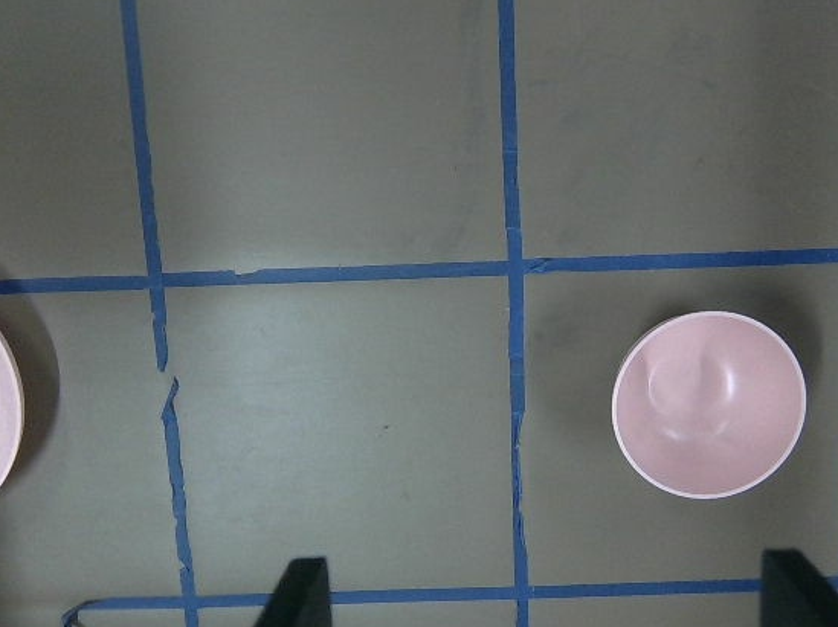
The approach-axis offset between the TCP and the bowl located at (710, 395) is 322mm.
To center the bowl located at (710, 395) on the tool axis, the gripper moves 136mm right and 31mm down.
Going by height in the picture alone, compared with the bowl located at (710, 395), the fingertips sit lower.
